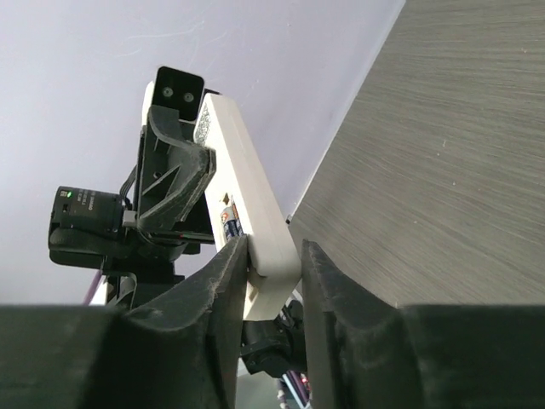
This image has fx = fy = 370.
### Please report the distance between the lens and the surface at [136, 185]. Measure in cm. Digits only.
27

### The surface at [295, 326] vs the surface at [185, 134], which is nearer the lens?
surface at [185, 134]

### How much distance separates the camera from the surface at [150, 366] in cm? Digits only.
5

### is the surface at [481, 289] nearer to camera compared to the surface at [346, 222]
yes

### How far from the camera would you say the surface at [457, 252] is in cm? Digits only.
45

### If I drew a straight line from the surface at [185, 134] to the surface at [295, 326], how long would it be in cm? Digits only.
44

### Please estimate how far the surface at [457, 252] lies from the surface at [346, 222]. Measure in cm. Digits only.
21

